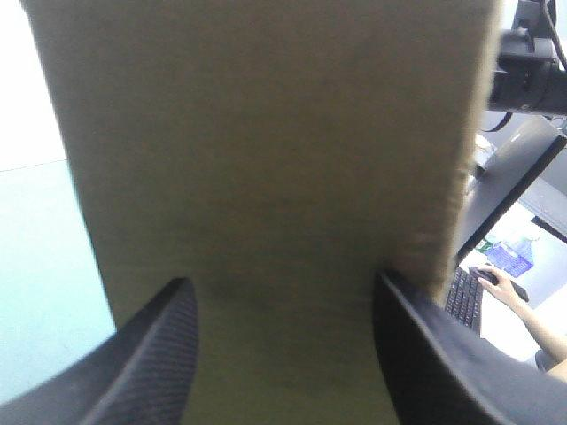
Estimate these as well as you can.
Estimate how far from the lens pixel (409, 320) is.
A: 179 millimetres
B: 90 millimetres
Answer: B
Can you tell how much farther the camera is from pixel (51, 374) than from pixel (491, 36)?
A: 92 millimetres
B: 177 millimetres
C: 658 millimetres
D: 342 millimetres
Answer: D
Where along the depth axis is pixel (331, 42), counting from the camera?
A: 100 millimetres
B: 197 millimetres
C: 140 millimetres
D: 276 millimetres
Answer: A
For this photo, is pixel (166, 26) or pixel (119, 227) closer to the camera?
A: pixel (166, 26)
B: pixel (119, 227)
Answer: A
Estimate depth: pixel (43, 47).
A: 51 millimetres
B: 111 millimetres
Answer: B
